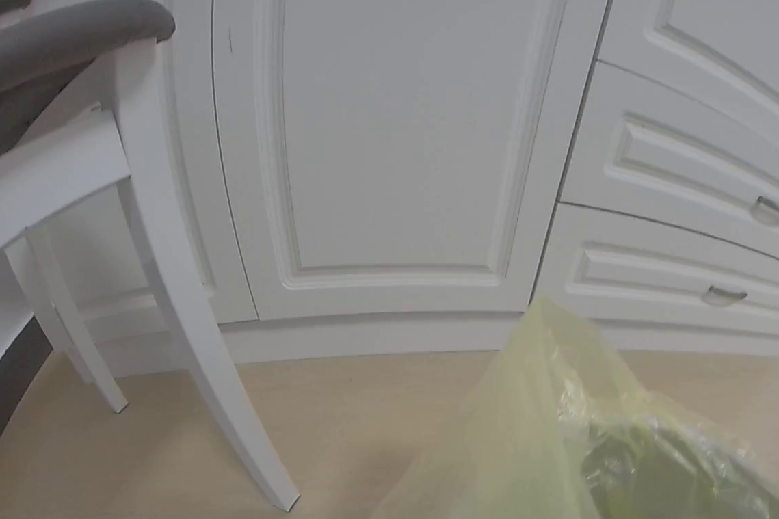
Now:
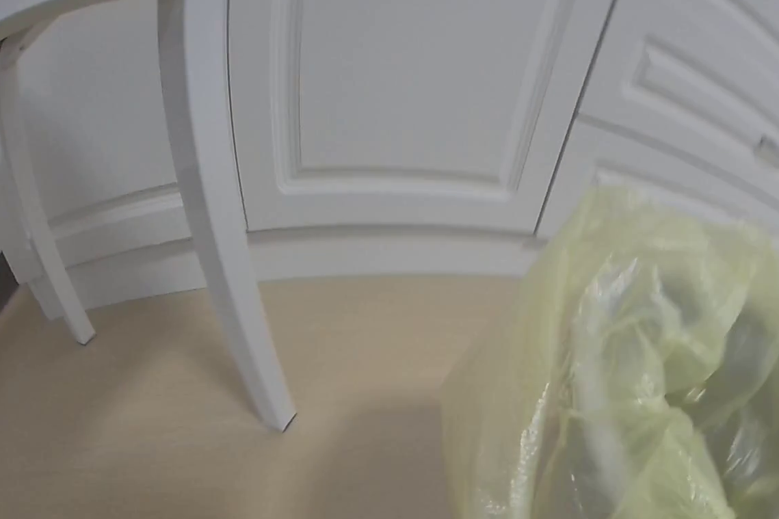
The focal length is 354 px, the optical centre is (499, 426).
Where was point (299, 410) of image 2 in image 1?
[302, 493]
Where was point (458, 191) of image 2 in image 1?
[449, 280]
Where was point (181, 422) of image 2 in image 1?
[203, 498]
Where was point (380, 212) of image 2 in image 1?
[378, 302]
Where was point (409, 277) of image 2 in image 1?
[410, 357]
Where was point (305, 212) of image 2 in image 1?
[310, 305]
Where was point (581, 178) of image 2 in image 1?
[569, 259]
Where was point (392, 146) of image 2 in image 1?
[383, 245]
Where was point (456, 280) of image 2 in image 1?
[455, 358]
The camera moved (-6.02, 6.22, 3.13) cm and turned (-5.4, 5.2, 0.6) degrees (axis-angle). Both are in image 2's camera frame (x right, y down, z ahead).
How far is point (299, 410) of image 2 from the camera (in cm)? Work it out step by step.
Match in image 1: (302, 493)
Lens distortion: too large to triangulate
Depth by eye ≈ 33.3 cm
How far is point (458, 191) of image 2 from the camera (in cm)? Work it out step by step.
Match in image 1: (449, 280)
Lens distortion: too large to triangulate
Depth by eye ≈ 41.2 cm
